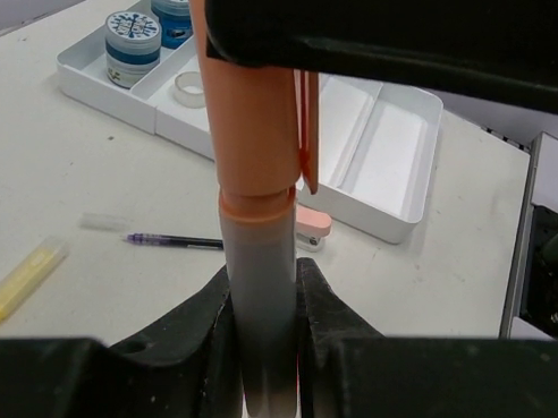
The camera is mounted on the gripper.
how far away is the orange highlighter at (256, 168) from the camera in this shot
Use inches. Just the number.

2.9

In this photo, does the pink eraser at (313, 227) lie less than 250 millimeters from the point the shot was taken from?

No

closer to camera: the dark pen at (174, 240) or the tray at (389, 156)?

dark pen

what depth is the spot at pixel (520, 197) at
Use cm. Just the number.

62.3

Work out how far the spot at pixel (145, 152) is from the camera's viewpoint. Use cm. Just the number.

51.0

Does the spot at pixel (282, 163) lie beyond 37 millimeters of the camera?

Yes

